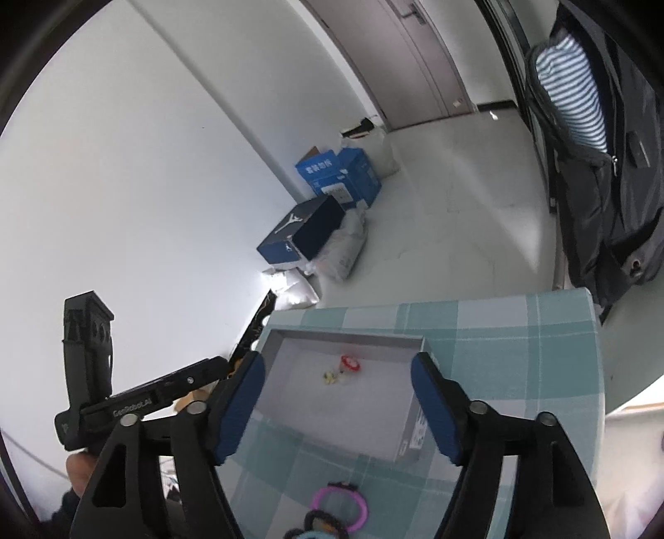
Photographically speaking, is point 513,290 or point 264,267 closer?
point 513,290

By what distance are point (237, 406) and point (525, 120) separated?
6.709ft

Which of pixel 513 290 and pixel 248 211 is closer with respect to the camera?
pixel 513 290

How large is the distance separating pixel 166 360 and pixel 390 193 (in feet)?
4.42

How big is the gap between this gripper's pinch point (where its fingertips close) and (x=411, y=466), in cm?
14.3

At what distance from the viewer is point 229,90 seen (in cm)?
92.6

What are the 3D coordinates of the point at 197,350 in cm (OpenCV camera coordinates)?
(-57.7, 25.4, 90.5)

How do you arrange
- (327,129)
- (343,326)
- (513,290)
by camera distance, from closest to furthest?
(343,326)
(513,290)
(327,129)

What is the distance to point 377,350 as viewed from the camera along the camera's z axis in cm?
23.7

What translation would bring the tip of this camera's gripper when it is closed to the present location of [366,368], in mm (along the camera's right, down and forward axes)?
(28, 49, 132)

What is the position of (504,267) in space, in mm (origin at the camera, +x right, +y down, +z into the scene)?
(533, -66, 702)

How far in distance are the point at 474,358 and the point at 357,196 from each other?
1.20 meters

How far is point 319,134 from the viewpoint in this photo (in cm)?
144.4

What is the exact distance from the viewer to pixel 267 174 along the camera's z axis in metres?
1.15

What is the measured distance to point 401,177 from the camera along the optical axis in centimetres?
137.2

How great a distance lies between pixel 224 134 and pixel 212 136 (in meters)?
0.07

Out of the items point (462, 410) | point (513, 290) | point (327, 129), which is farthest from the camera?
point (327, 129)

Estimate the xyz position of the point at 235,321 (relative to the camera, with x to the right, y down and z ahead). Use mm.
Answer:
(-454, 146, 1045)

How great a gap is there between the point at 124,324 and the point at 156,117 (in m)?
0.83

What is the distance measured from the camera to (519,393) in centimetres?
16.5

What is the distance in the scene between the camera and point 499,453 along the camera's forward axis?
0.165 ft

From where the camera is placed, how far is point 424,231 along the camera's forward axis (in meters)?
1.00

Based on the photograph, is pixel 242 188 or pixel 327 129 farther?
pixel 327 129

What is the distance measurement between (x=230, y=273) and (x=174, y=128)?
70.0cm

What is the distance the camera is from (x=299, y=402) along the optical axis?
278 mm

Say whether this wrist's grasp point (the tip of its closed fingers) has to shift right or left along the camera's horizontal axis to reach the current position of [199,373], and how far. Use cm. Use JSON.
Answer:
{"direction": "left", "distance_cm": 11.1}

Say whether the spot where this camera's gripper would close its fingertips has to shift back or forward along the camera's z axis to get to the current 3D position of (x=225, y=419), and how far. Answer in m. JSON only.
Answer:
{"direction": "back", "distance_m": 0.060}
